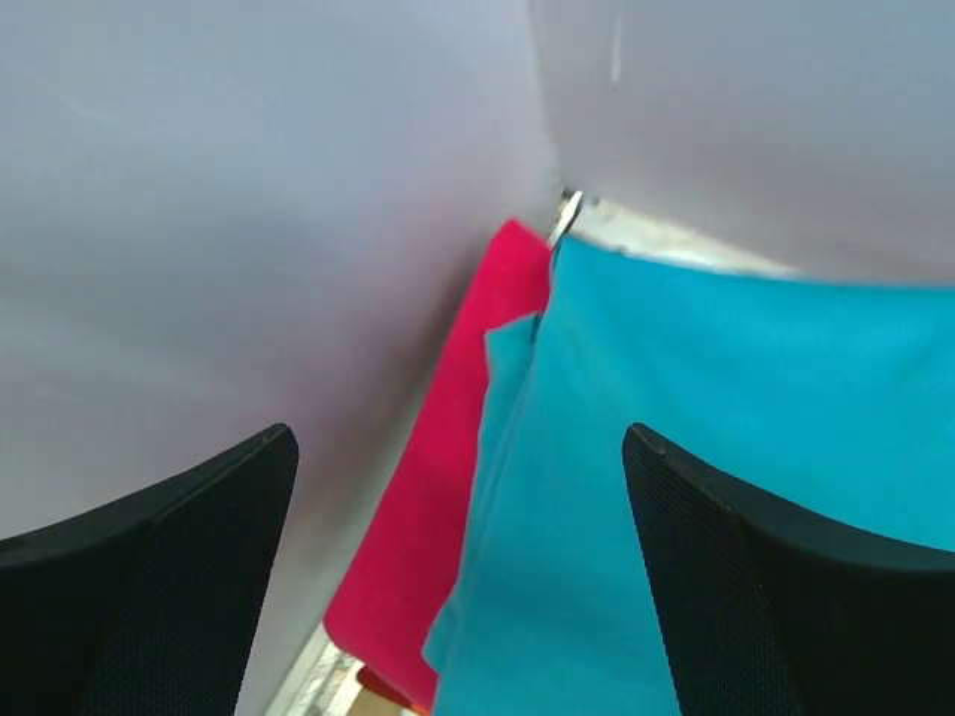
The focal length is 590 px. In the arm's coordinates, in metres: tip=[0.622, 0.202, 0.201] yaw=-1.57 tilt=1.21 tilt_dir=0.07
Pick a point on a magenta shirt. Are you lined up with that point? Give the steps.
Magenta shirt: pixel (433, 506)
Where the gripper would land if lowered vertically: (493, 473)
Gap right in the picture ≈ -0.026 m
Gap up in the picture ≈ -0.009 m
Picture right, in the arm's axes = (cos(yaw), sin(yaw)) = (cos(-1.57), sin(-1.57)) = (0.001, -1.000)
Picture up, in the arm's axes = (-sin(yaw), cos(yaw)) = (1.000, 0.001)
Move = gap right · picture right + gap up · picture up = -0.026 · (0.001, -1.000) + (-0.009) · (1.000, 0.001) = (-0.009, 0.026) m
New position = tip + move = (0.622, 0.202) + (-0.009, 0.026) = (0.613, 0.228) m
Distance to move = √((-0.009)² + 0.026²) = 0.028 m
Lined up (within 0.02 m)? 0.028 ≥ 0.02, so no
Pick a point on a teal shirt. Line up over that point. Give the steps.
Teal shirt: pixel (716, 388)
Where the gripper would land if lowered vertically: (493, 473)
Gap right in the picture ≈ 0.083 m
Gap up in the picture ≈ 0.033 m
Picture right, in the arm's axes = (cos(yaw), sin(yaw)) = (cos(-1.57), sin(-1.57)) = (0.001, -1.000)
Picture up, in the arm's axes = (-sin(yaw), cos(yaw)) = (1.000, 0.001)
Move = gap right · picture right + gap up · picture up = 0.083 · (0.001, -1.000) + 0.033 · (1.000, 0.001) = (0.033, -0.083) m
New position = tip + move = (0.622, 0.202) + (0.033, -0.083) = (0.655, 0.119) m
Distance to move = √(0.033² + (-0.083)²) = 0.089 m
Lined up before the move (within 0.02 m)? 0.089 ≥ 0.02, so no
